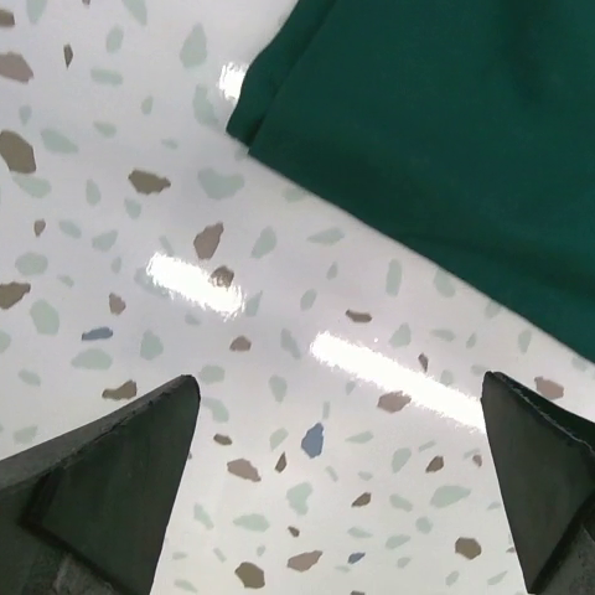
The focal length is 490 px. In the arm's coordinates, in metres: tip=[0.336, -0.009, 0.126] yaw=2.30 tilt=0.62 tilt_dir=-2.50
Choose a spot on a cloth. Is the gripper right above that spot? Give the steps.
Cloth: pixel (555, 148)
Spot straight below the gripper: (335, 300)
Gap right in the picture: about 0.110 m
Gap up in the picture: about 0.080 m
Picture right, in the arm's axes = (cos(yaw), sin(yaw)) = (cos(2.30), sin(2.30)) = (-0.666, 0.746)
Picture up, in the arm's axes = (-sin(yaw), cos(yaw)) = (-0.746, -0.666)
Move = gap right * picture right + gap up * picture up = 0.110 * (-0.666, 0.746) + 0.080 * (-0.746, -0.666) = (-0.133, 0.029) m
New position = tip + move = (0.336, -0.009) + (-0.133, 0.029) = (0.203, 0.020) m
Length of the move = sqrt((-0.133)^2 + 0.029^2) = 0.136 m
Lined up (within 0.02 m)? 0.136 >= 0.02, so no
